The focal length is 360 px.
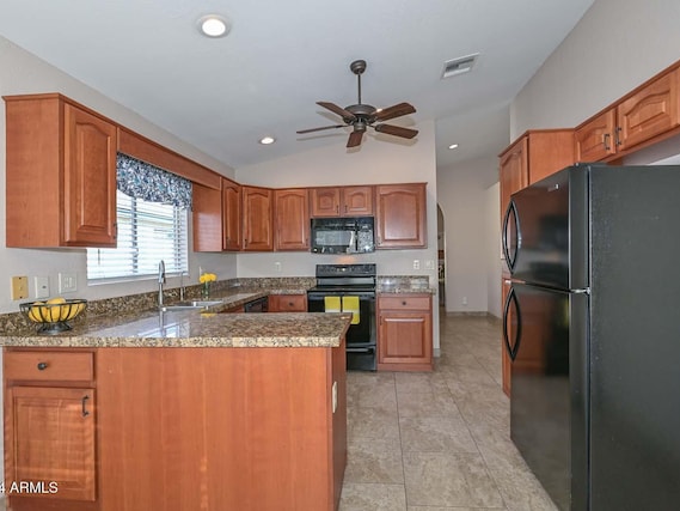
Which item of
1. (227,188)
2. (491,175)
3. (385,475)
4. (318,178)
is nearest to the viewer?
(385,475)

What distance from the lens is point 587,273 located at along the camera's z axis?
1472 mm

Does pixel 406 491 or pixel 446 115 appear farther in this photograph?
pixel 446 115

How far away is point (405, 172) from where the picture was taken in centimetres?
447

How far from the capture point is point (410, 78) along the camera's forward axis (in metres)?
3.12

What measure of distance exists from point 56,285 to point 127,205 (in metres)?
0.91

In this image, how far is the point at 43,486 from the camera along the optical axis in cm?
173

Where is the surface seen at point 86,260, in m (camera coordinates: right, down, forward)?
(-1.63, 0.03, 2.37)

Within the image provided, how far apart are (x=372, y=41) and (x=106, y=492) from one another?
117 inches

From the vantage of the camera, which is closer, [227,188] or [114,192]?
[114,192]

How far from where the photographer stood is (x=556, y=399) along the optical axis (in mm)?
1676

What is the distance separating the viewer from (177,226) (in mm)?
3518

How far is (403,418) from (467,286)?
189 inches

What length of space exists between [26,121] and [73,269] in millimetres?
866

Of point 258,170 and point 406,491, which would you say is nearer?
point 406,491

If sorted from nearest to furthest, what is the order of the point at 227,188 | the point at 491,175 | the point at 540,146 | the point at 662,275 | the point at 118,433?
the point at 662,275 < the point at 118,433 < the point at 540,146 < the point at 227,188 < the point at 491,175

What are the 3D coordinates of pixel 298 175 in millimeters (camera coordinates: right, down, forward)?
(-536, -1044, 4678)

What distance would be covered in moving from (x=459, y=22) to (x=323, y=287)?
113 inches

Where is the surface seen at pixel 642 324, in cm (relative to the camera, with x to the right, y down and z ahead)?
(126, 29, 143)

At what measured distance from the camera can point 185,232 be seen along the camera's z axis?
3604mm

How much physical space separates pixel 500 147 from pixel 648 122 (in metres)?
4.91

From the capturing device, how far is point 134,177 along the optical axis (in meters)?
2.51

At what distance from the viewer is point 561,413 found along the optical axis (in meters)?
1.63
